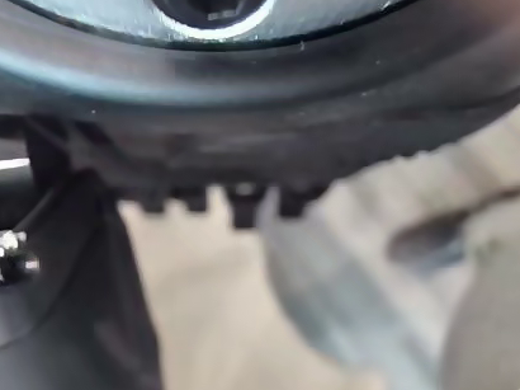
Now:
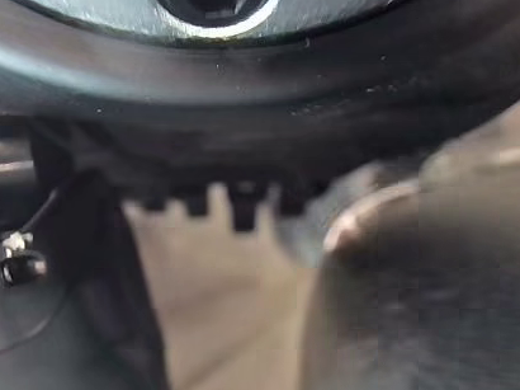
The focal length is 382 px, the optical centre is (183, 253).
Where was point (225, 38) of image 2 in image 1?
moved
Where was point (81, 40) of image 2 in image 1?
moved
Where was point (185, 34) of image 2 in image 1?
moved
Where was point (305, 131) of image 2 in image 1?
on the gripper
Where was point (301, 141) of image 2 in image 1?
on the gripper
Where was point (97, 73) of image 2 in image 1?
moved
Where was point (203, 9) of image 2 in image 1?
on the gripper
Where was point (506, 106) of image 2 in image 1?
on the gripper
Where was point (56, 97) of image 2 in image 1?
on the gripper
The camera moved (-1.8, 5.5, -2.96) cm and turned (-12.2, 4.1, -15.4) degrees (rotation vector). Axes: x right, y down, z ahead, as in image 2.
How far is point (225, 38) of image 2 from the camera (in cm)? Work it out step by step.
Match in image 1: it moved, so can't triangulate
Estimated depth: about 3.8 cm
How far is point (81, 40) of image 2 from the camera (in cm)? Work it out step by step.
Match in image 1: it moved, so can't triangulate
Estimated depth: about 3.7 cm
